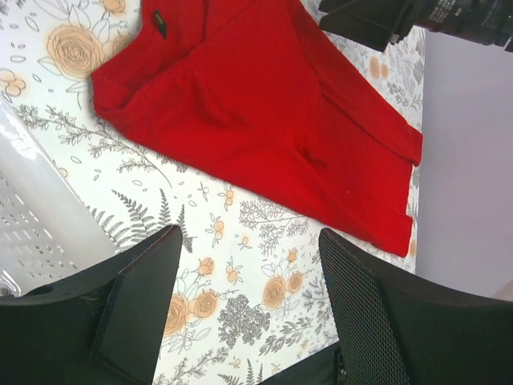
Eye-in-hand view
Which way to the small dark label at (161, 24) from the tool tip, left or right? left
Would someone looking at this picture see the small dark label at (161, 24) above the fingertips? yes
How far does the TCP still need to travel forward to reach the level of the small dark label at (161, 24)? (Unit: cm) about 20.8 centimetres
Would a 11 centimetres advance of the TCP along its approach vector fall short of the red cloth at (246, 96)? yes
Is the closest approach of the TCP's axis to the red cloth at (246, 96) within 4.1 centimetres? no
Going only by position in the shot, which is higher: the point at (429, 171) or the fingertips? the point at (429, 171)
